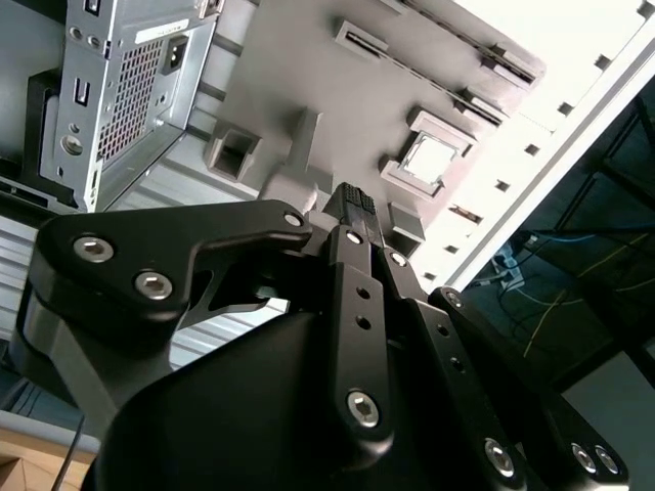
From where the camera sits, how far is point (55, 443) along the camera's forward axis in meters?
0.959

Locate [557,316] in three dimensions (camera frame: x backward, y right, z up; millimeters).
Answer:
(-1532, 880, -279)

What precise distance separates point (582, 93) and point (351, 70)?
0.627 feet

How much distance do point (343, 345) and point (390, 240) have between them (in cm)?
33.0

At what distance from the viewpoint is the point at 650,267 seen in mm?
1405

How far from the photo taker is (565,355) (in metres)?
1.648

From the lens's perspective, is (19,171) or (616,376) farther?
(616,376)

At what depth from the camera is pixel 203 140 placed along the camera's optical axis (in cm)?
36.0

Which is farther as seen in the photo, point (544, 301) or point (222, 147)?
point (544, 301)

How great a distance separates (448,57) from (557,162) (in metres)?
0.141

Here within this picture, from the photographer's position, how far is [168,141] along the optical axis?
0.319m

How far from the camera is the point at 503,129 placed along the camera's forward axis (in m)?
0.342

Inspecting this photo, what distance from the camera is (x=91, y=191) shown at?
20.4 centimetres

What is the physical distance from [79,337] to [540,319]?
1730 millimetres

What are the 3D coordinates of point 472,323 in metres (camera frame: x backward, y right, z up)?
(-0.113, 0.041, -0.022)

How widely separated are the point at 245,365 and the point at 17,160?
204 millimetres

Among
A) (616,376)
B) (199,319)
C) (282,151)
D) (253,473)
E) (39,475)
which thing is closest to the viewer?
(253,473)

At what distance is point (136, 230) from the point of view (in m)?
0.082

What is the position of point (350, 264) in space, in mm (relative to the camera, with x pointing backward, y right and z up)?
(-114, 7, -6)

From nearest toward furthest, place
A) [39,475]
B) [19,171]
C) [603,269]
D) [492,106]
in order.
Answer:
[19,171], [492,106], [39,475], [603,269]

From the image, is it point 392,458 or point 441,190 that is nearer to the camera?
point 392,458

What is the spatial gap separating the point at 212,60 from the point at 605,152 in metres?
1.261

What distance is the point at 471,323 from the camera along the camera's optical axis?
0.370 feet
